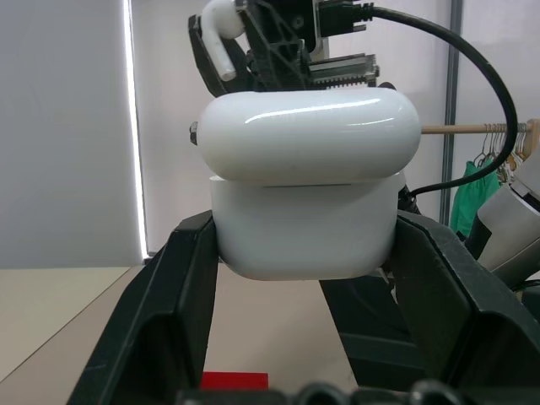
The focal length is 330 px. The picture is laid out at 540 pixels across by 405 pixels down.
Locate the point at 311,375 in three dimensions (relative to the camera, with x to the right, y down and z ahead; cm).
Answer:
(4.4, 18.3, 35.0)

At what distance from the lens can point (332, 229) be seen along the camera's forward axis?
85mm

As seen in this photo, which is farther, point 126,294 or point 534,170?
point 534,170

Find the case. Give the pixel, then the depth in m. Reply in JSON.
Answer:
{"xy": [304, 197], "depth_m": 0.084}

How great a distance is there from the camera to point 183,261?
2.73 inches

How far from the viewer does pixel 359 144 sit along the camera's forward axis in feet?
0.228

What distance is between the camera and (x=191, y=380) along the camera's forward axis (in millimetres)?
70

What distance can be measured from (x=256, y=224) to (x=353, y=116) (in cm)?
3.6

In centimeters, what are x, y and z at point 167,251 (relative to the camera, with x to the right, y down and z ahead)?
(-2.3, 1.1, 7.4)

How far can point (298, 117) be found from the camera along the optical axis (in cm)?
6.9

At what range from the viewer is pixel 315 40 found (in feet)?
0.508

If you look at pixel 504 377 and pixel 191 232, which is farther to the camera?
pixel 191 232

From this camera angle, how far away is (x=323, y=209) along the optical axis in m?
0.084

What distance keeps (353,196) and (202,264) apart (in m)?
0.040

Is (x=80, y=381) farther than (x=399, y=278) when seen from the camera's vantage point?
No

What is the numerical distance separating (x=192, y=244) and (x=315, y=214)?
31mm

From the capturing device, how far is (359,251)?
0.283 ft
